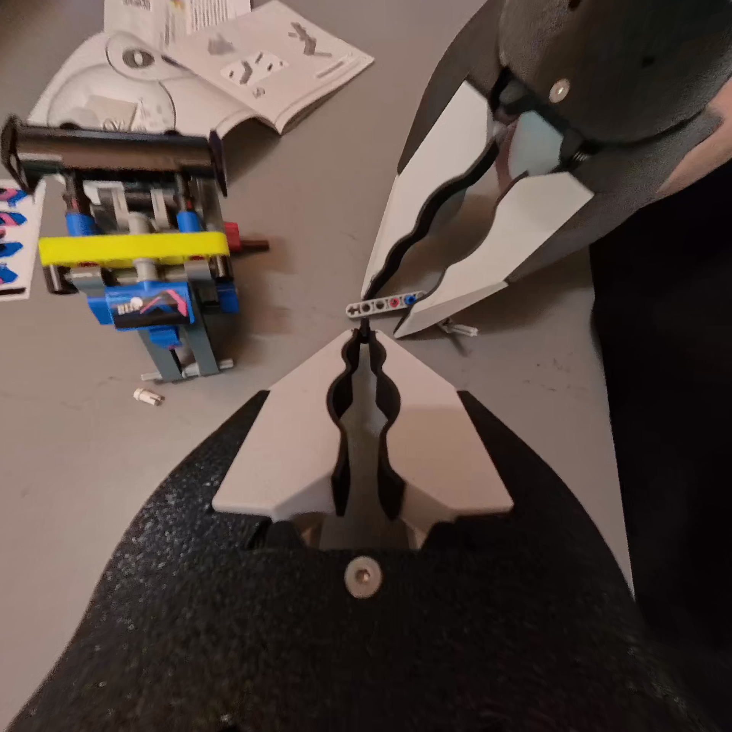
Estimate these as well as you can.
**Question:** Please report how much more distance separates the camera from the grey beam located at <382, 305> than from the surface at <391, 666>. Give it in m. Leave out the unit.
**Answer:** 0.137

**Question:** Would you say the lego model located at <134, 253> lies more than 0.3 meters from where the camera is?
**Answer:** no

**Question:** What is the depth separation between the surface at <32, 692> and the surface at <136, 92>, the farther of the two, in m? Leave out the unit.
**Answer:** 0.074

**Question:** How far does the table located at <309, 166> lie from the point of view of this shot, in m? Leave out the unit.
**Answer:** 0.216

